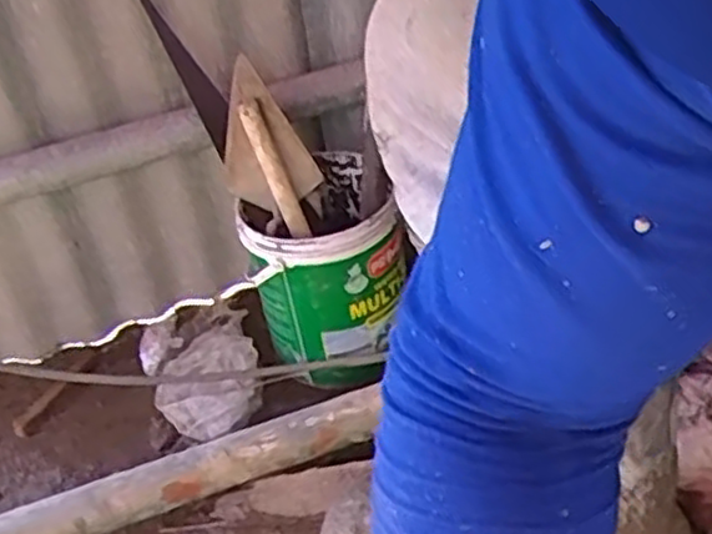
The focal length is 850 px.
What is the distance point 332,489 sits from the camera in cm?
78.7

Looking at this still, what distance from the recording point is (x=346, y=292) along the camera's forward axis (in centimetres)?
85.3

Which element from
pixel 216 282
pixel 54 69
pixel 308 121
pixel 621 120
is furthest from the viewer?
pixel 216 282

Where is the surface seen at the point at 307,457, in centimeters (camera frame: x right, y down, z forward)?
(-4.6, 18.1, 81.0)

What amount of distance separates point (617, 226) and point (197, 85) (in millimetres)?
652

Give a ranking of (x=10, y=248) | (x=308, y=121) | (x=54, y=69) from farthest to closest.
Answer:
(x=308, y=121), (x=10, y=248), (x=54, y=69)

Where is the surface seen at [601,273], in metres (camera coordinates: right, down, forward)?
(0.078, 0.002, 0.274)

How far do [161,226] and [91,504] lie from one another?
1.084 ft

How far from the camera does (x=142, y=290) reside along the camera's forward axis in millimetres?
1007

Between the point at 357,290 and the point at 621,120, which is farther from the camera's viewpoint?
the point at 357,290

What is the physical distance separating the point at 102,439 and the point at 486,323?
67.4 cm

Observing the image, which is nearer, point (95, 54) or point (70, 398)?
point (95, 54)

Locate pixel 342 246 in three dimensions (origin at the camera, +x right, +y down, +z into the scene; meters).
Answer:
(-0.013, -0.020, 0.823)

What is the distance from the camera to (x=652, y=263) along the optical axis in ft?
0.871

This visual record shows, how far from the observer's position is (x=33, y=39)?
0.744 m

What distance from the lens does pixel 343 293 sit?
0.851 m

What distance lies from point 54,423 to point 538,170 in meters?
0.768

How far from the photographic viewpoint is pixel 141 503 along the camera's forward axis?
2.509ft

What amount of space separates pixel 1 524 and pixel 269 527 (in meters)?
0.236

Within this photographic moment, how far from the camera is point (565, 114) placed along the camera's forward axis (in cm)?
25.0

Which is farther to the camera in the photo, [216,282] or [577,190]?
[216,282]

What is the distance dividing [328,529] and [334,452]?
0.105m

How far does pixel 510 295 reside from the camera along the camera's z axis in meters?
0.303
